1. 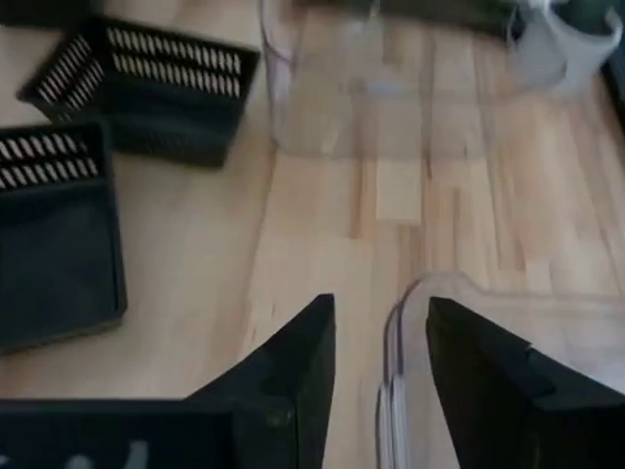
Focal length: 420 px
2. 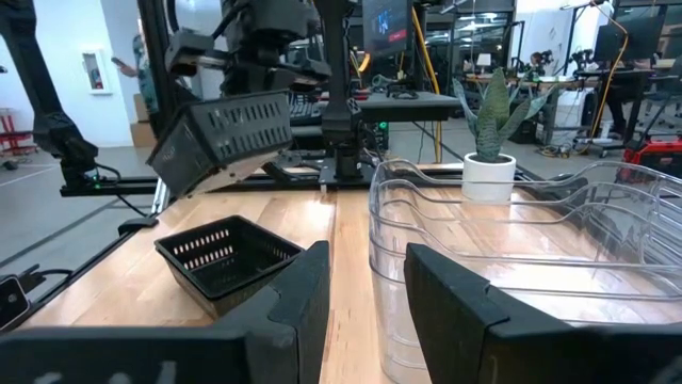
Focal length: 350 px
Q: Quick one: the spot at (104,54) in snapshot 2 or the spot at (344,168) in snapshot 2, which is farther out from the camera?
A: the spot at (104,54) in snapshot 2
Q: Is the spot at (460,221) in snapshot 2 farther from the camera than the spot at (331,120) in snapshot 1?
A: yes
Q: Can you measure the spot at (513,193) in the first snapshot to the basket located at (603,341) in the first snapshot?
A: 15.6cm
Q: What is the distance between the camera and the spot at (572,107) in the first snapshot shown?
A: 48.3cm
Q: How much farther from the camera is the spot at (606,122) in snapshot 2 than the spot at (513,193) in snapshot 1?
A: 320.2cm
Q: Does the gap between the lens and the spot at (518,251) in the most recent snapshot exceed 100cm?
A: no
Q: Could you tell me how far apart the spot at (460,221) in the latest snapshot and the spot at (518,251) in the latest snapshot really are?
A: 11.5cm
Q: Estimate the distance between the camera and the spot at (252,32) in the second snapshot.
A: 34.7cm
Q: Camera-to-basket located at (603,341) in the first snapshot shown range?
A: 33.4cm
